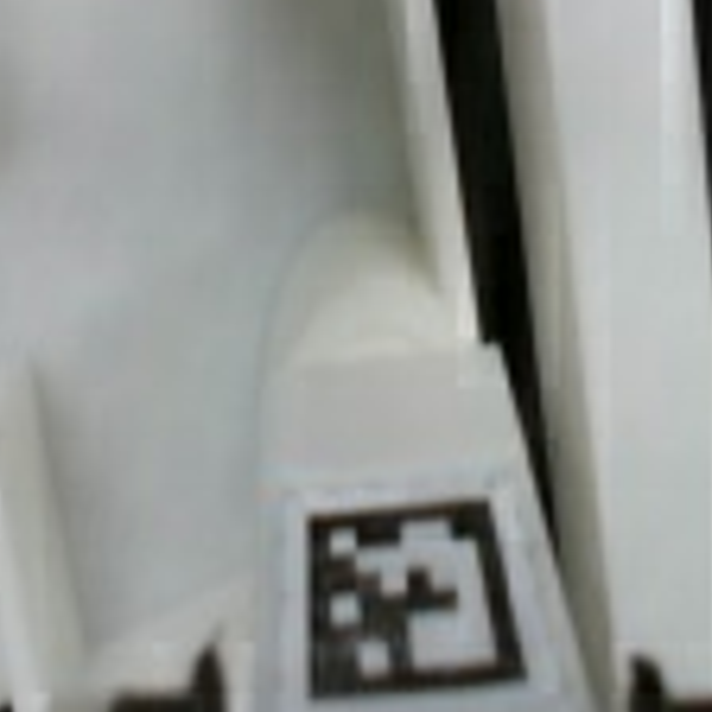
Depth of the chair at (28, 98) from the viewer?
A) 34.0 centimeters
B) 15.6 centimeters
B) 15.6 centimeters
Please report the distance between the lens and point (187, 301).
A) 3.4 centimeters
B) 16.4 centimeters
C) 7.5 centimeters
B) 16.4 centimeters
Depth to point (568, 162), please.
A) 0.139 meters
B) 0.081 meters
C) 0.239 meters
A) 0.139 meters
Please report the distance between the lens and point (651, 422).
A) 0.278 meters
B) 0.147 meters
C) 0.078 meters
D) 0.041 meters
B) 0.147 meters
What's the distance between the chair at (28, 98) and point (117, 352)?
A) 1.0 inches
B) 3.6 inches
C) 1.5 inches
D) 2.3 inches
A) 1.0 inches
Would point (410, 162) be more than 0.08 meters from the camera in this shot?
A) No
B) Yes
B) Yes
